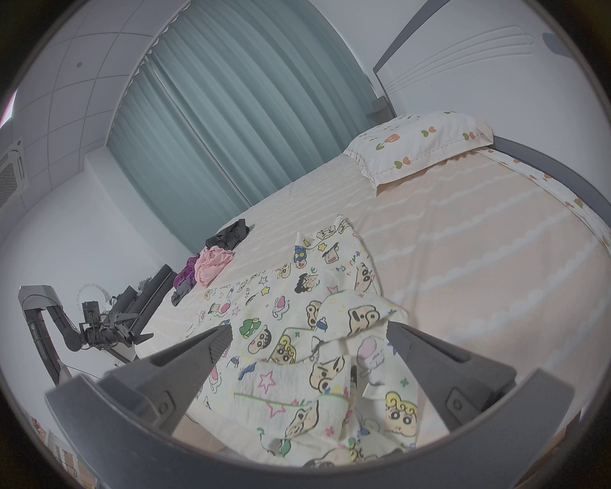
Prompt: does point (x=411, y=298) sit closer to the lens than point (x=409, y=179) does
Return a boolean.
Response: true

Prompt: what is distance of point (x=171, y=312) to the camera
Response: approximately 66 cm

Prompt: depth of point (x=355, y=315)
Response: approximately 18 cm

